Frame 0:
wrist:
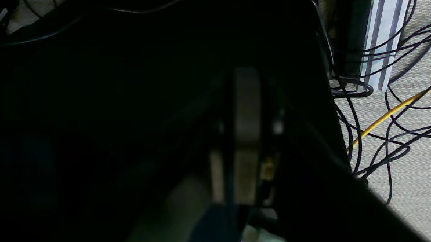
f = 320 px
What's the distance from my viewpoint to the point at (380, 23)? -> 48.6 cm
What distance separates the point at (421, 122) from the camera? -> 66.6 cm
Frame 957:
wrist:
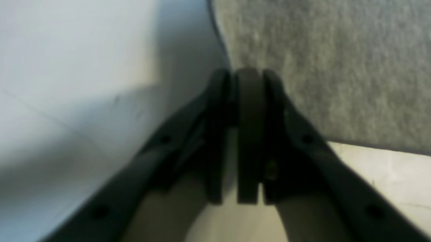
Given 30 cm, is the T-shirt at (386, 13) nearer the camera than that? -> yes
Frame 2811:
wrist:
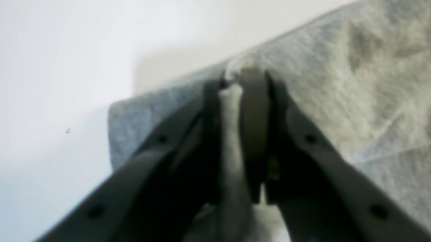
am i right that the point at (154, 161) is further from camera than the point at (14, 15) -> no
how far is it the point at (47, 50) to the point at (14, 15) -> 3.1 cm
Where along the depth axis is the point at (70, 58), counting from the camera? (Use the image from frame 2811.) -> 17.5 cm
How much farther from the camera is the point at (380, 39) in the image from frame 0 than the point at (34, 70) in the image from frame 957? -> 39.5 cm
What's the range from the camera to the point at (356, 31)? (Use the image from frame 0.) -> 50.1 cm
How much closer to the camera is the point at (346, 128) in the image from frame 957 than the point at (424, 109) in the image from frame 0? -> 52.6 cm
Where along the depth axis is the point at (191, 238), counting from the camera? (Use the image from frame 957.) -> 10.8 cm
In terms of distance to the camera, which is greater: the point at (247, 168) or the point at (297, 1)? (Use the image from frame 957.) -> the point at (297, 1)
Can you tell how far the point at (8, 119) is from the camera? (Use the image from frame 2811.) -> 18.3 cm
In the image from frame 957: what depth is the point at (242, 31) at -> 11.7 cm
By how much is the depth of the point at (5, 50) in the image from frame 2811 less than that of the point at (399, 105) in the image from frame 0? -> 45.3 cm
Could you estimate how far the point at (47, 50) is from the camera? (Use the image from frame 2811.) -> 17.8 cm
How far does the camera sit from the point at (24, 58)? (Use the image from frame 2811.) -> 18.2 cm
